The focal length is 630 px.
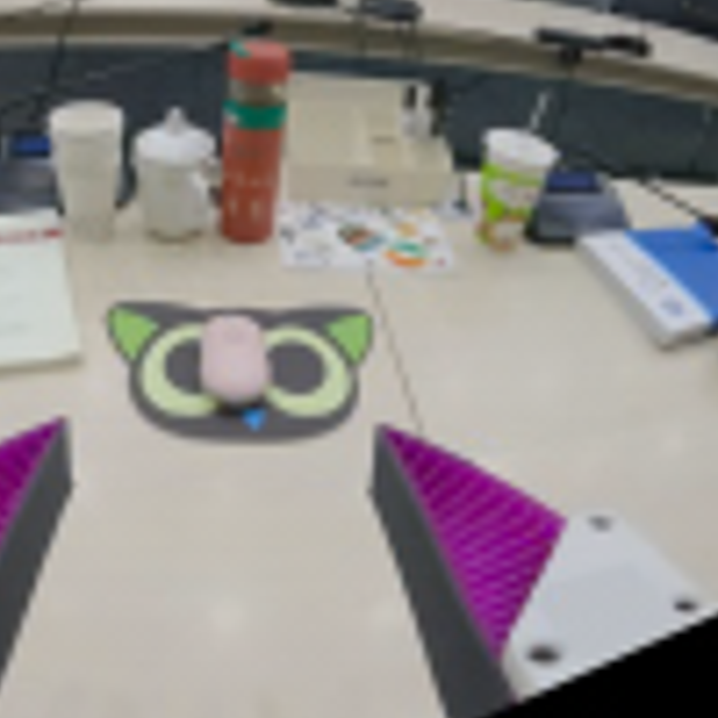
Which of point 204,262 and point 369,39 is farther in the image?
point 369,39

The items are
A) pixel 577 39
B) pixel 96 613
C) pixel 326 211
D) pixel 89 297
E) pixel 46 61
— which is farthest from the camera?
pixel 577 39

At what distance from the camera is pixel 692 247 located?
0.82 metres

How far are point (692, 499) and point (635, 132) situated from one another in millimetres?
2378

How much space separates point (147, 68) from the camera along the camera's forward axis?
1.63 meters

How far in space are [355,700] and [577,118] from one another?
7.927 feet

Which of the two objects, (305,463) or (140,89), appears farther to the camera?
(140,89)

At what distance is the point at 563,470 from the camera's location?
529mm

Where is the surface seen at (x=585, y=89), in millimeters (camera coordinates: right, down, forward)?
(940, -982, 2211)

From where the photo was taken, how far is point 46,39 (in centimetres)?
143.6

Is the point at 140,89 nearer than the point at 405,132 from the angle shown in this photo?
No

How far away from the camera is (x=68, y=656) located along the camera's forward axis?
333 millimetres

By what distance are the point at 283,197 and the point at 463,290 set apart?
26.3 cm

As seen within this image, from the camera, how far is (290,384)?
0.55 m

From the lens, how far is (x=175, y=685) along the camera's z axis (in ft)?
1.12

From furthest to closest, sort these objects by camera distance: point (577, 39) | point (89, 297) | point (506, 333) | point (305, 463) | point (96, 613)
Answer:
point (577, 39), point (506, 333), point (89, 297), point (305, 463), point (96, 613)

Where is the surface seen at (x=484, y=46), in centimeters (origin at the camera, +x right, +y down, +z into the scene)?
(41.7, -90.5, 171.1)

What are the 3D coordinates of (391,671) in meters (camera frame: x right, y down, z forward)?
(0.032, 0.209, 0.376)

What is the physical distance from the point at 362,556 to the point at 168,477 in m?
0.15

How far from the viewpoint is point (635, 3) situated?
10.123 ft

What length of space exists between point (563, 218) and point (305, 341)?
426 millimetres

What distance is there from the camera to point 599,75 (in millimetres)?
1847

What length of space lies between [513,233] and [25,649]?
662 millimetres
